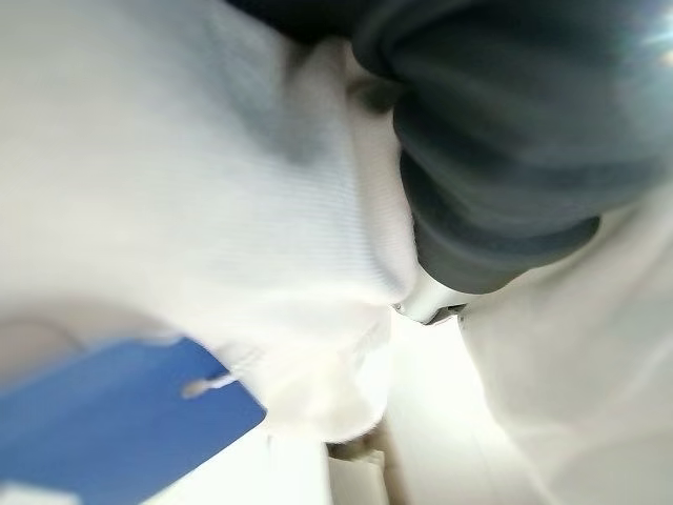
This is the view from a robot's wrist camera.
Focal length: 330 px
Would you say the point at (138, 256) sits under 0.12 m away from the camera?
Yep
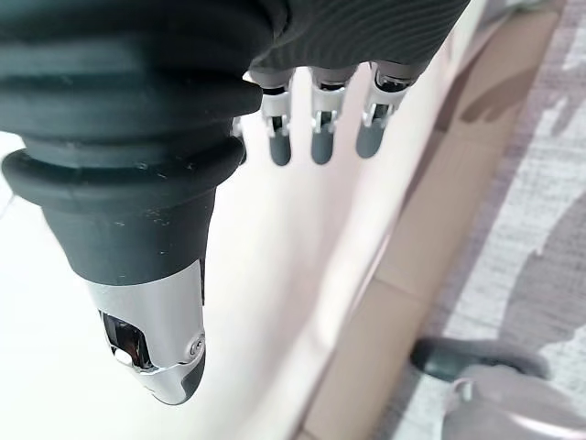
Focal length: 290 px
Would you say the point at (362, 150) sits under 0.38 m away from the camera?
Yep
